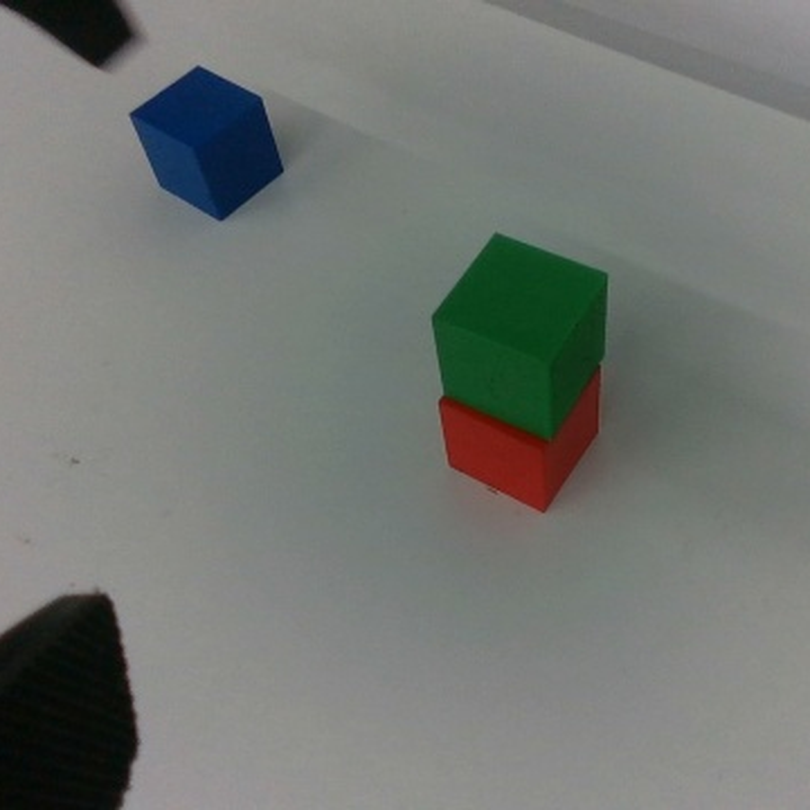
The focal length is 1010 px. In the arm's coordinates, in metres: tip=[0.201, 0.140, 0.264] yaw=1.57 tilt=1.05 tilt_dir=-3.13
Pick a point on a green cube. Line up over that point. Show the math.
Green cube: pixel (518, 322)
Where the gripper would land: below the picture
Gap right in the picture: about 0.001 m
Gap up in the picture: about 0.212 m
Picture right, in the arm's axes = (cos(yaw), sin(yaw)) = (cos(1.57), sin(1.57)) = (0.001, 1.000)
Picture up, in the arm's axes = (-sin(yaw), cos(yaw)) = (-1.000, 0.001)
Move = gap right * picture right + gap up * picture up = 0.001 * (0.001, 1.000) + 0.212 * (-1.000, 0.001) = (-0.212, 0.001) m
New position = tip + move = (0.201, 0.140) + (-0.212, 0.001) = (-0.011, 0.141) m
Length of the move = sqrt((-0.212)^2 + 0.001^2) = 0.212 m
Lined up before the move (within 0.02 m)? 0.212 >= 0.02, so no
